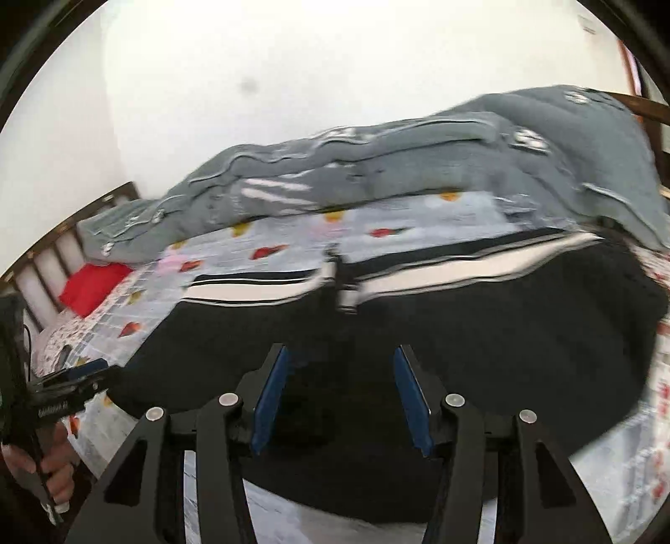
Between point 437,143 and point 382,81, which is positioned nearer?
point 437,143

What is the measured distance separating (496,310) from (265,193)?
49.6 cm

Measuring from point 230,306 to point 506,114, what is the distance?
0.70 m

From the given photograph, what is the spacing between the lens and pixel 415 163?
43.1cm

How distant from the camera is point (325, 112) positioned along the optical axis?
684 millimetres

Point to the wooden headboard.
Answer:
[63,234]

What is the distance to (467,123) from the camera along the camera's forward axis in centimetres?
37.1

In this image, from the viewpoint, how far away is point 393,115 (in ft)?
2.14

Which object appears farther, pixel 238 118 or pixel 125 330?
pixel 238 118

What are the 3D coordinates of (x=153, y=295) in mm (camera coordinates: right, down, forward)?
(-420, 24, 474)

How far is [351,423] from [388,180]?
0.43 metres

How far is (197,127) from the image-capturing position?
75.5cm

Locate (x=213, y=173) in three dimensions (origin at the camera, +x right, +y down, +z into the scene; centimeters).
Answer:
(-36.0, -31.8, 62.5)

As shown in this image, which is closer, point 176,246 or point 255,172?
point 255,172

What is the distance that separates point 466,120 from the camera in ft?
1.22

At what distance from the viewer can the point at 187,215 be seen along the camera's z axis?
2.203 feet

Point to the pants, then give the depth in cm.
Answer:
(461, 335), 20.4 cm

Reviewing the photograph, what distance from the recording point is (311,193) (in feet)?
1.65

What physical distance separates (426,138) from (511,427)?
476 mm
